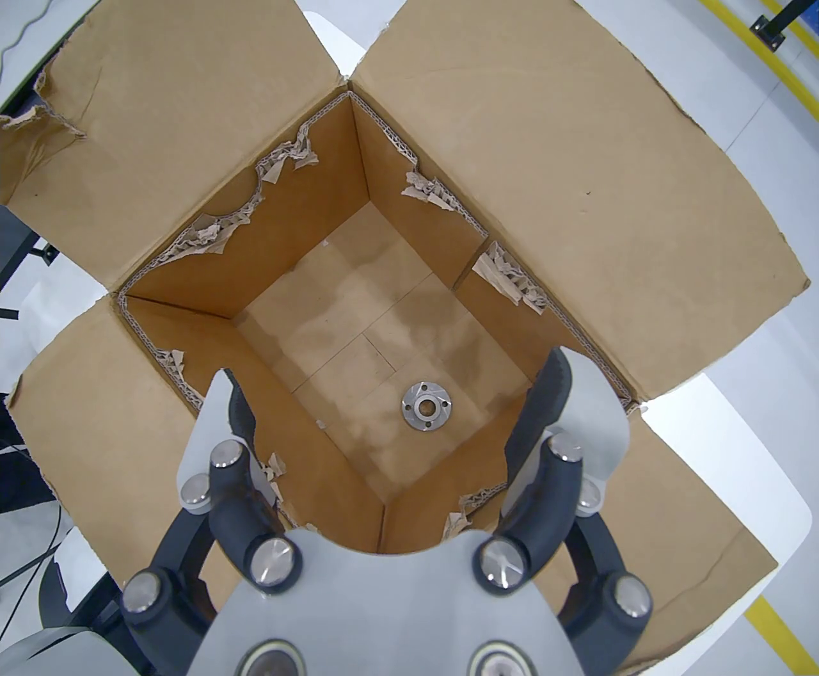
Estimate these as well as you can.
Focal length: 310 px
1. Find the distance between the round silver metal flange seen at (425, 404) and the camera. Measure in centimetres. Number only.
35.9
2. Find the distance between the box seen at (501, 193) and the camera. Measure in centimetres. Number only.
20.0
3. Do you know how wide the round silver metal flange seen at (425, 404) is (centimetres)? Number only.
5.5
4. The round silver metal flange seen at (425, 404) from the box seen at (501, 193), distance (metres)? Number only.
0.237
